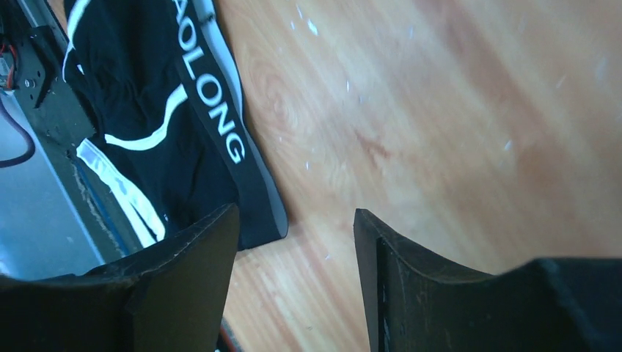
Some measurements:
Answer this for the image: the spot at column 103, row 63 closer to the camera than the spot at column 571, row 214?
No

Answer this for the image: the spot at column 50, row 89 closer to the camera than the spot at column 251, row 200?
No

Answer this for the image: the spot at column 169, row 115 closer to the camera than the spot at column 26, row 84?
Yes

